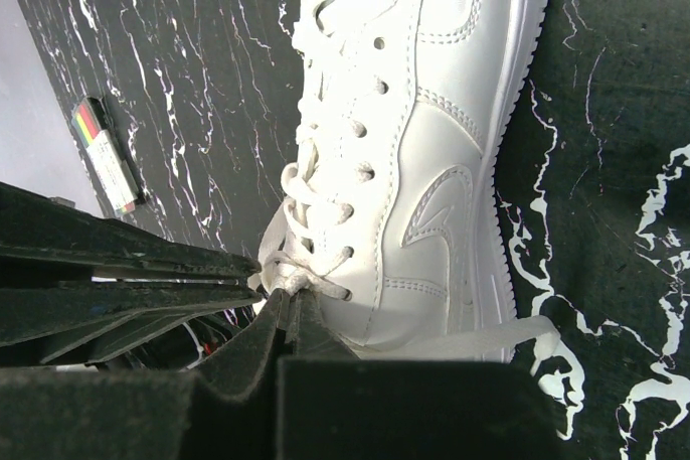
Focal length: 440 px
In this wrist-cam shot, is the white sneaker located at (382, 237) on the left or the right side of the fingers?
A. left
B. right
B
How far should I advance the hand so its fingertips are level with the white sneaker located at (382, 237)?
8 millimeters.
